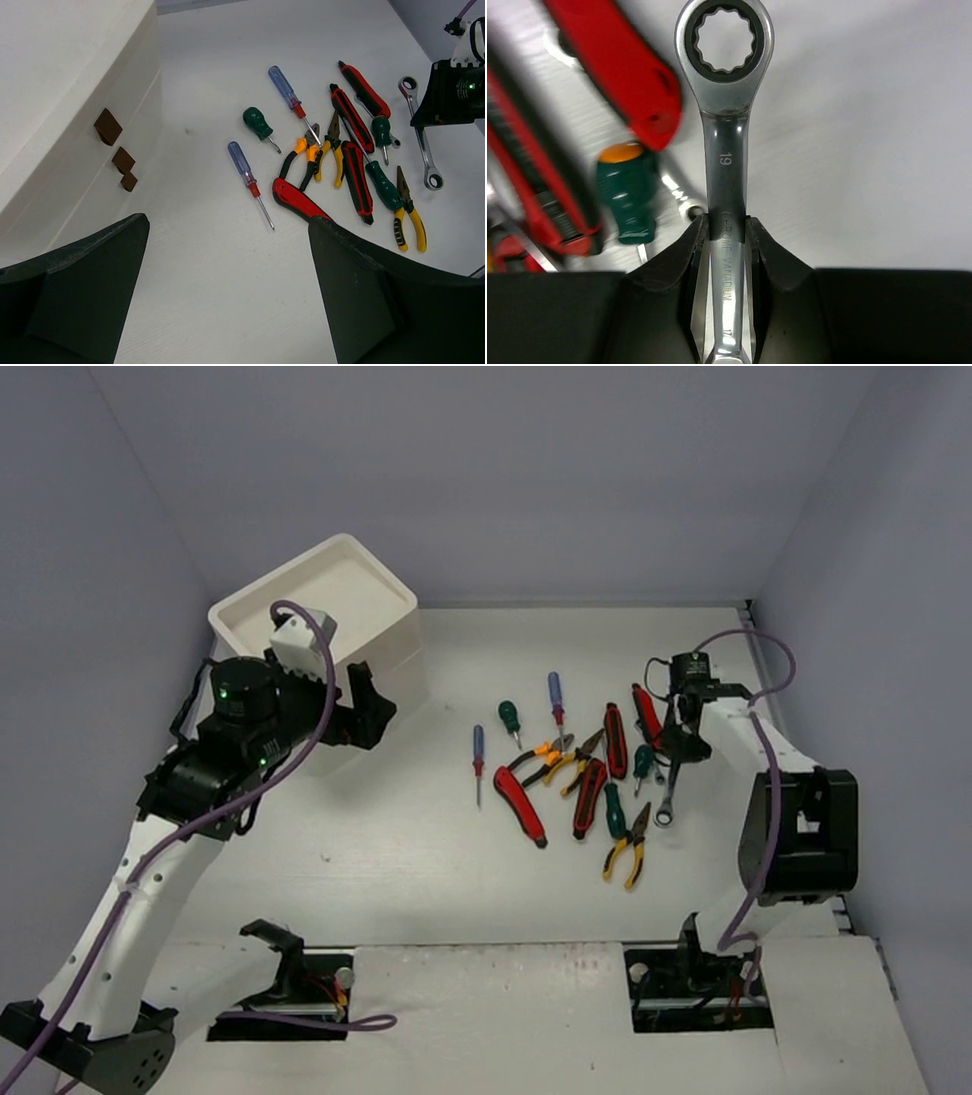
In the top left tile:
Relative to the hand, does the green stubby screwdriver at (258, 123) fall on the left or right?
right
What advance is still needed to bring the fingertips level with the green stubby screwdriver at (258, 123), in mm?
roughly 327 millimetres
